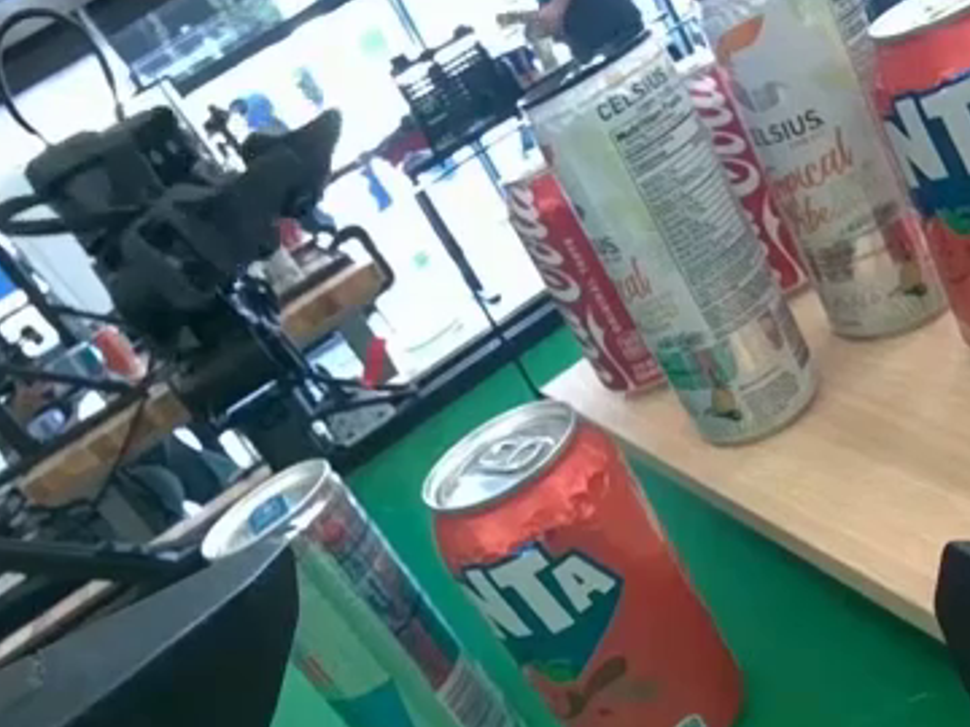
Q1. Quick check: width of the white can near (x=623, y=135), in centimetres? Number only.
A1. 5.3

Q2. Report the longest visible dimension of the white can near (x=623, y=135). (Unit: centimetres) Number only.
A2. 15.4

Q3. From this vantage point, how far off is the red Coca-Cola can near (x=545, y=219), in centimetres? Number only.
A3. 40.0

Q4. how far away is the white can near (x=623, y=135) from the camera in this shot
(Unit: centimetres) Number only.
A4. 29.6

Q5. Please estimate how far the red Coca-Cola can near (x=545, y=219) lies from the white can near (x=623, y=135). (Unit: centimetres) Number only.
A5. 10.8

